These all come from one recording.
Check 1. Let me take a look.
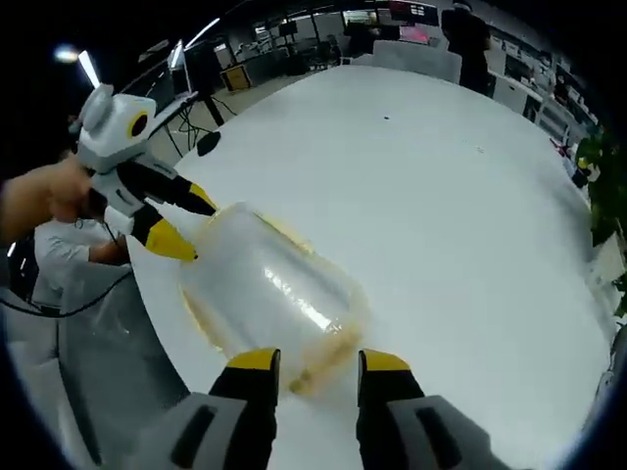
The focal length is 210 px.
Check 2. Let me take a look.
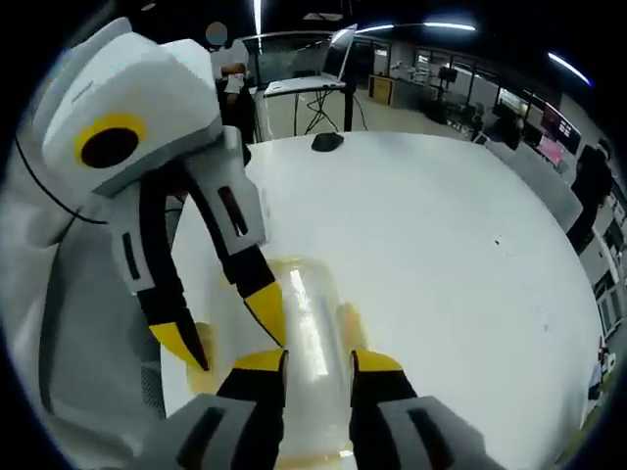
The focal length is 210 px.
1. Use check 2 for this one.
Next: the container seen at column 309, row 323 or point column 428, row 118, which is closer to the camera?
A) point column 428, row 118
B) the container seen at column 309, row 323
B)
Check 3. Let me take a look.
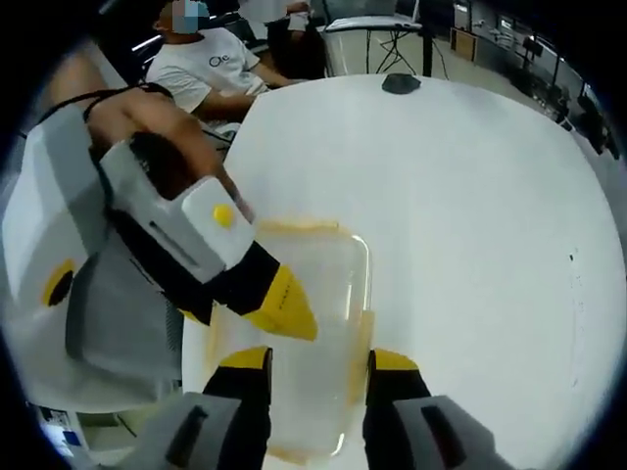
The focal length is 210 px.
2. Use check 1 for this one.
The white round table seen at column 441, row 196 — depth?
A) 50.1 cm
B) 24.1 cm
B)
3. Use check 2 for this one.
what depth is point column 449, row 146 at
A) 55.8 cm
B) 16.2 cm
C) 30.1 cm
A)
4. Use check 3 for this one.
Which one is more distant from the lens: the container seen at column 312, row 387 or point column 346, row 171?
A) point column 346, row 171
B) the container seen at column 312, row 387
A)
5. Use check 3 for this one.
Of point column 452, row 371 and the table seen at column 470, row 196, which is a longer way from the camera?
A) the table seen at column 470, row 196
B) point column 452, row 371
A)
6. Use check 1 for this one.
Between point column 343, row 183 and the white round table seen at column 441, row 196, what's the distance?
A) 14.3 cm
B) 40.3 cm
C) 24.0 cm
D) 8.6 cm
A)
